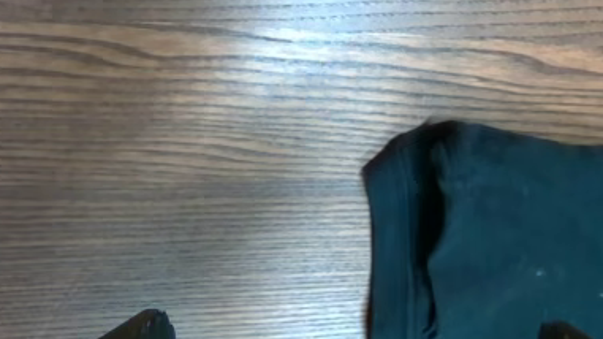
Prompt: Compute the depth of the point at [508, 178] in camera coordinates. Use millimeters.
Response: Around 259 mm

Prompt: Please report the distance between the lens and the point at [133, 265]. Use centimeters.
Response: Around 25.8 cm

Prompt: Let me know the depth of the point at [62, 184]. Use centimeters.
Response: Around 24.4 cm

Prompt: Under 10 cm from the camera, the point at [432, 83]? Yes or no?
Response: No

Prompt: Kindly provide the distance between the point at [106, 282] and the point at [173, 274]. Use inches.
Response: Around 1.2 in

